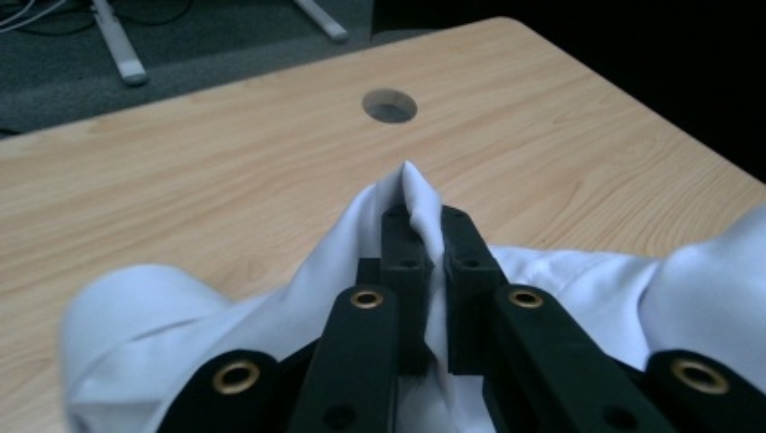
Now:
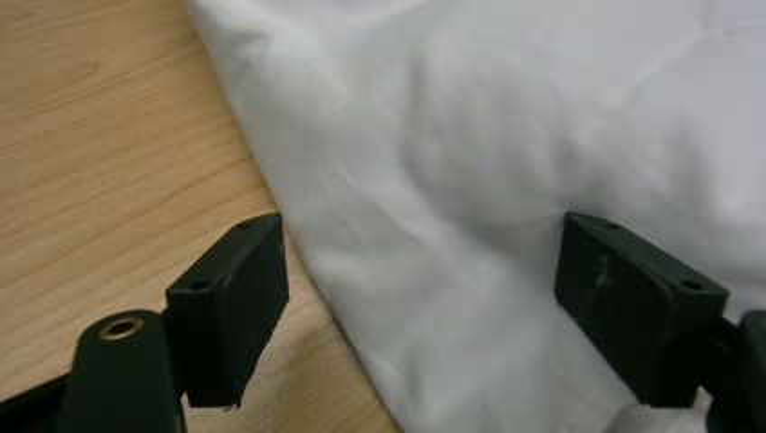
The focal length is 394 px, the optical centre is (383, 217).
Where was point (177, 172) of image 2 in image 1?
out of view
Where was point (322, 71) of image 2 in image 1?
out of view
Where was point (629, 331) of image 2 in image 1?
on the gripper
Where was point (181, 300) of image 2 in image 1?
on the gripper
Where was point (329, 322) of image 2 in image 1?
out of view
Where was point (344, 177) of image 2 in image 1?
out of view
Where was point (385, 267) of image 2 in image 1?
out of view
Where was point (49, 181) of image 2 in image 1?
out of view
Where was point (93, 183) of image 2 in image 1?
out of view
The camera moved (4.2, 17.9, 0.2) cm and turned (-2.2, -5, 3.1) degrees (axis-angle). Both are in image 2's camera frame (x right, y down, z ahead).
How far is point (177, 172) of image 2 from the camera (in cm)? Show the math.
In image 1: out of view, so can't triangulate
Estimated depth ≈ 14.5 cm
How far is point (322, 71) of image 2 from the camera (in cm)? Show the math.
In image 1: out of view, so can't triangulate
Estimated depth ≈ 12.0 cm
